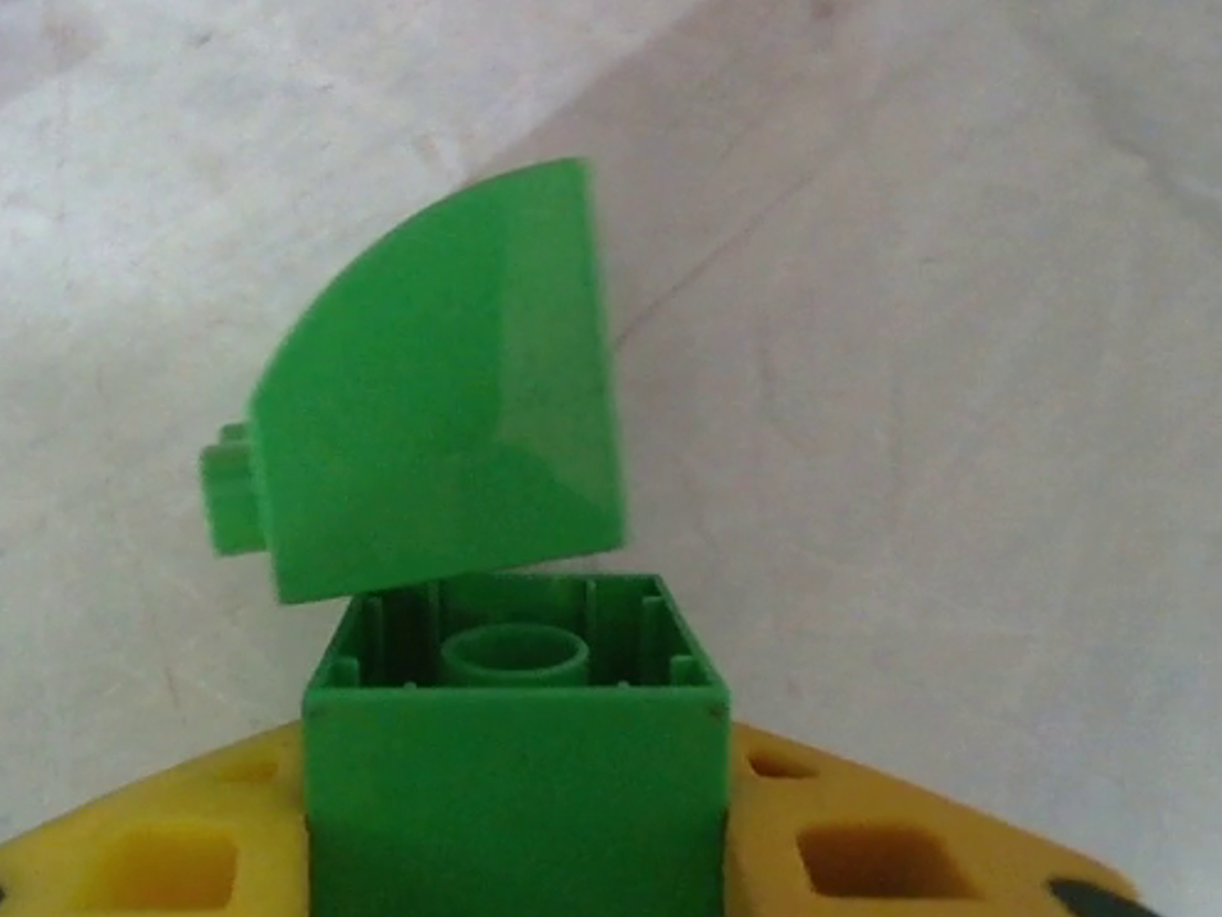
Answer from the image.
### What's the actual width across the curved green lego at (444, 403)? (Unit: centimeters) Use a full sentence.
A gripper closing on the curved green lego at (444, 403) needs an opening of about 2.8 cm.

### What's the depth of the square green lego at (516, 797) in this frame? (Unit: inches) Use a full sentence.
The range from the camera to the square green lego at (516, 797) is 2.6 in.

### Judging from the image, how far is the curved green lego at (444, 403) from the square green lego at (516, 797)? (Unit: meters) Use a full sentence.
Going straight from the curved green lego at (444, 403) to the square green lego at (516, 797) covers 0.029 m.

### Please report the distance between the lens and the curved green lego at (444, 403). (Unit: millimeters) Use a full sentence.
The curved green lego at (444, 403) is at a depth of 74 mm.

